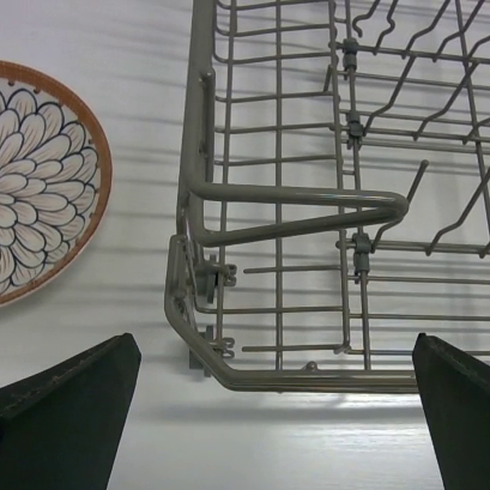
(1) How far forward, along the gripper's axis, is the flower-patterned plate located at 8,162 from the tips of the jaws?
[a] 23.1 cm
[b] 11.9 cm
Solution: a
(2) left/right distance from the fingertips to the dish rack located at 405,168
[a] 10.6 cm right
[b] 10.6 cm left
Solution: a
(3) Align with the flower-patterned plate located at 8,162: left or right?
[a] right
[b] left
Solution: b
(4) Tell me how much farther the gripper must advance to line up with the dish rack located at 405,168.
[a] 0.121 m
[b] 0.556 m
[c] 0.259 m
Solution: c
